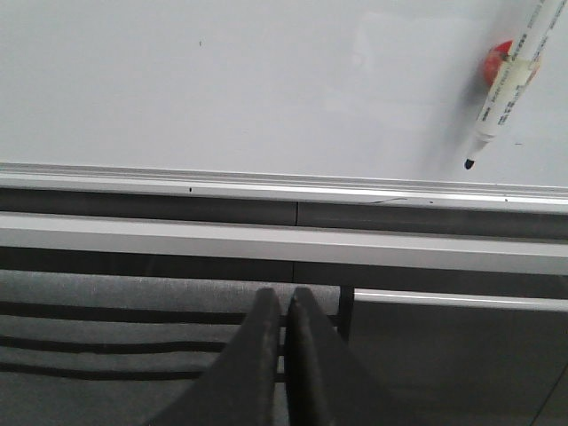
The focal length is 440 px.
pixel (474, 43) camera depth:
9.7 inches
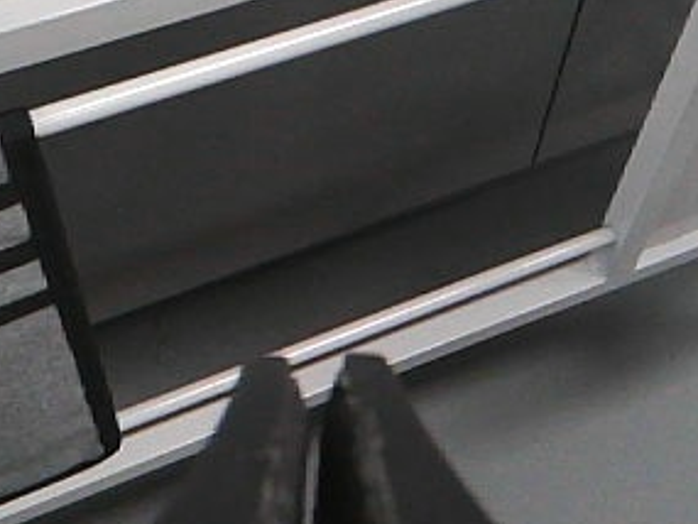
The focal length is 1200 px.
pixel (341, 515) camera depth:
3.8 inches
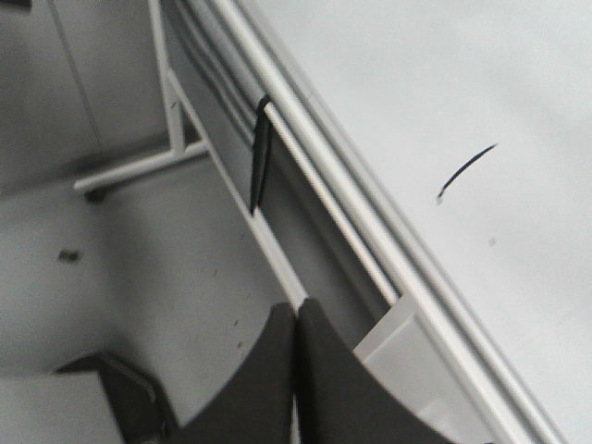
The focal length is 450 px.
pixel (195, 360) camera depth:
41.8 inches
